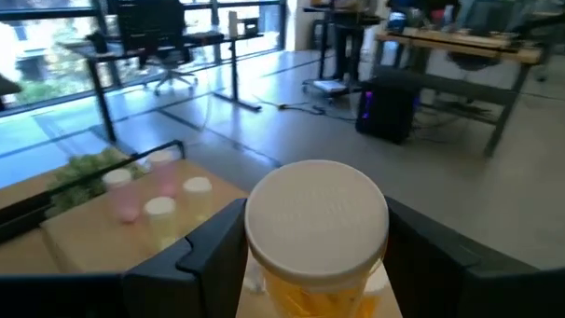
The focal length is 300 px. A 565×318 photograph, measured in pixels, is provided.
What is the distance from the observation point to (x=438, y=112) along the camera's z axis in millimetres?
2985

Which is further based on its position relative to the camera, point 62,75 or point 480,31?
point 62,75

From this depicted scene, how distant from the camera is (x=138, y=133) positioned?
265.3cm

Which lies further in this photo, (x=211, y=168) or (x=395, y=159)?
(x=395, y=159)

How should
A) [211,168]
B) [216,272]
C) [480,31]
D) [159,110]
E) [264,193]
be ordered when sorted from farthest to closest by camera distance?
[159,110]
[480,31]
[211,168]
[264,193]
[216,272]

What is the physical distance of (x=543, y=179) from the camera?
2236 mm

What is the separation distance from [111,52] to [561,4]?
11.330ft

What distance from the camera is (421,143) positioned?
8.859 ft

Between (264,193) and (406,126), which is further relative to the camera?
(406,126)

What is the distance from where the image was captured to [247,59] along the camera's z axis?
4.752 metres

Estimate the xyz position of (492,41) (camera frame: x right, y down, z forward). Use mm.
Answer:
(1693, -946, 2386)

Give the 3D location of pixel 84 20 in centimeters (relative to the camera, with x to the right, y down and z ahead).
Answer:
(-204.0, -142.0, 308.3)

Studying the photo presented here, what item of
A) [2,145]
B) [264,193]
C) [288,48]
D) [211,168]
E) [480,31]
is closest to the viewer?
[264,193]

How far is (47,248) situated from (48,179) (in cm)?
21.7

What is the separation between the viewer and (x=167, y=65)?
138.42 inches

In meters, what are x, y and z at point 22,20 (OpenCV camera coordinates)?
(-2.384, -1.274, 2.757)

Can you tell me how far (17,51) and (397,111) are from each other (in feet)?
11.617

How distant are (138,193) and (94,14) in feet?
11.819

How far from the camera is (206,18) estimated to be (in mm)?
3855

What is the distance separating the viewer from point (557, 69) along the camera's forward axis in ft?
13.508

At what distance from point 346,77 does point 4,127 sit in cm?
342.8

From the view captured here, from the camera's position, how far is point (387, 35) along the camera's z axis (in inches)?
109.09

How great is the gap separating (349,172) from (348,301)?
44 millimetres
